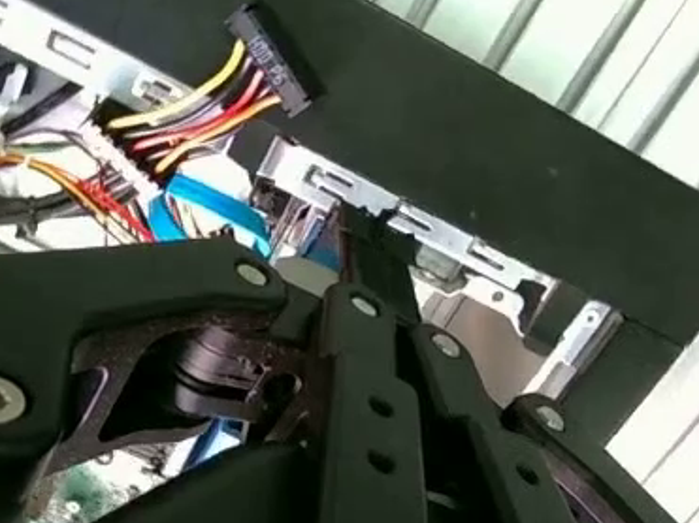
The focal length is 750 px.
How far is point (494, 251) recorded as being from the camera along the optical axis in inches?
7.82

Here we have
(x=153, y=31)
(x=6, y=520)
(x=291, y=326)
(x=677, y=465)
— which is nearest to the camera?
(x=6, y=520)

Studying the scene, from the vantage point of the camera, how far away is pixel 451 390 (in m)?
0.118

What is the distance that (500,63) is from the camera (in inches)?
13.77

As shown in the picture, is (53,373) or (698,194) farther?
(698,194)

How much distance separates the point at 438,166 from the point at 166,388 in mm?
100

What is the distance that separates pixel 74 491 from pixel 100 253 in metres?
0.360

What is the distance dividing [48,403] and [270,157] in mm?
126

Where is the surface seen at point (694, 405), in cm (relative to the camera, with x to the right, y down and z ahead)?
(19.1, 8.0, 41.4)

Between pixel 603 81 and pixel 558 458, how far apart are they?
276 millimetres

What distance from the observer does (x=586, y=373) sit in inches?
8.11

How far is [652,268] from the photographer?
0.195 meters

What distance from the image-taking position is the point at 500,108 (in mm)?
181

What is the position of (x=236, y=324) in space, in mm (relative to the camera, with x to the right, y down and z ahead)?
(-17, 10, 112)

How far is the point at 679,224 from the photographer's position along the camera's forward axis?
7.52 inches

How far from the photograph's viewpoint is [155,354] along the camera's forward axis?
10.8 cm

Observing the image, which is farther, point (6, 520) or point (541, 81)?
point (541, 81)

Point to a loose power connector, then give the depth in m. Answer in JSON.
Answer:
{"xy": [270, 51], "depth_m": 0.161}
